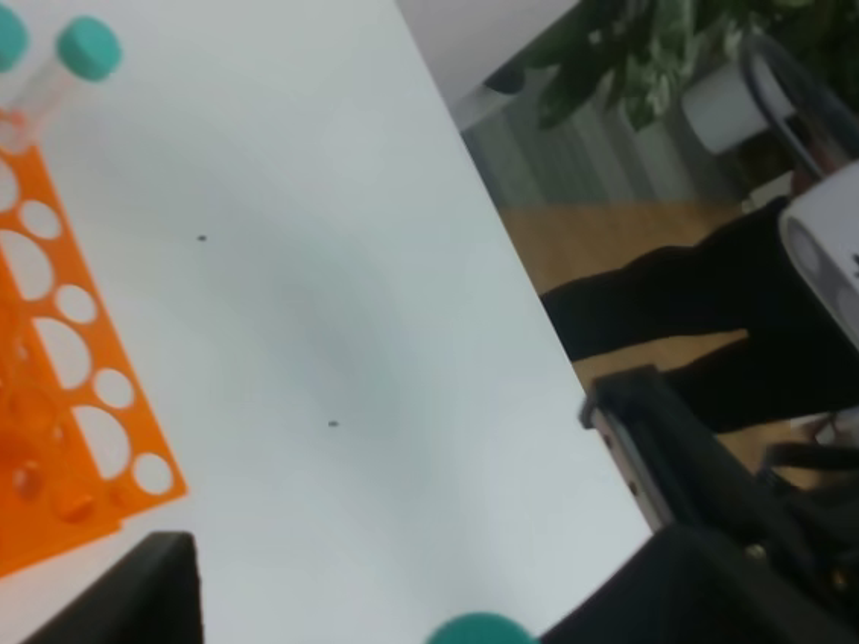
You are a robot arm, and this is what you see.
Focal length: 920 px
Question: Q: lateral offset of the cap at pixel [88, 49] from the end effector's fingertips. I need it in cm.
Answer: It comes to 11.2 cm left.

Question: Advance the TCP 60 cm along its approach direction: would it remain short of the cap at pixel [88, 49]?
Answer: no

